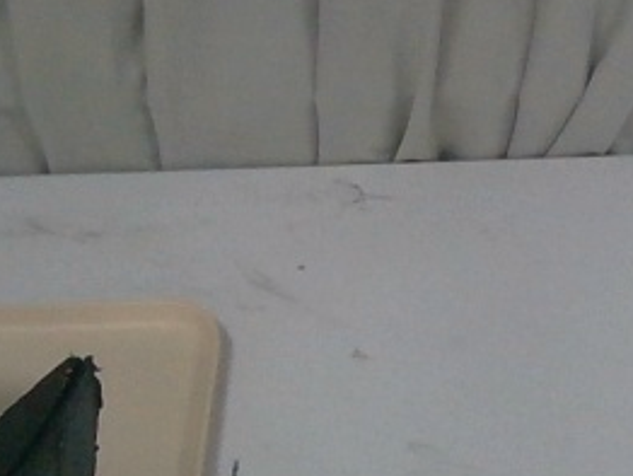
Which is the more distant of the surface at x=39, y=387 and the surface at x=593, y=68?
surface at x=593, y=68
how far away is the surface at x=39, y=387 from the surface at x=276, y=209
I need it in centimetres. Just the number.
49.3
Give the depth of the surface at x=619, y=308 relative to the camera. I need it in centimetres. Just the number.
50.0
Which of these two is further from the camera: the surface at x=179, y=315, the surface at x=276, y=209?
surface at x=276, y=209
